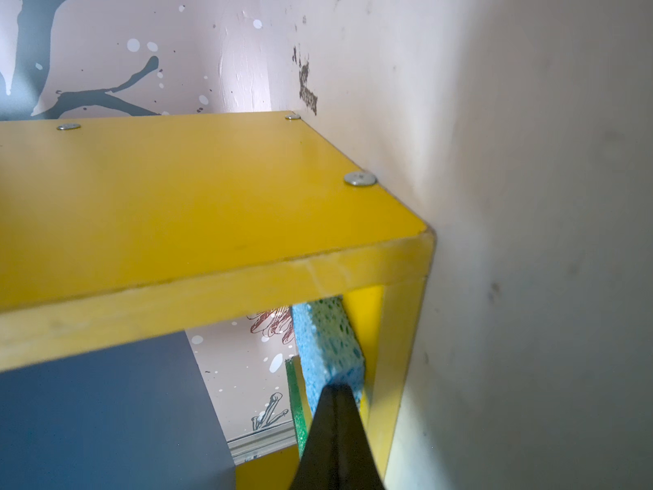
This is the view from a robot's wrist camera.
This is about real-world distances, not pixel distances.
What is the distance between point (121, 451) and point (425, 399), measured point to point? 18.0 cm
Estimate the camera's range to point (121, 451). 16.4 cm
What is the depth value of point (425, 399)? 8.4 cm
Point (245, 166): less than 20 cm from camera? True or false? true
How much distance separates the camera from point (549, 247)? 4.0 cm
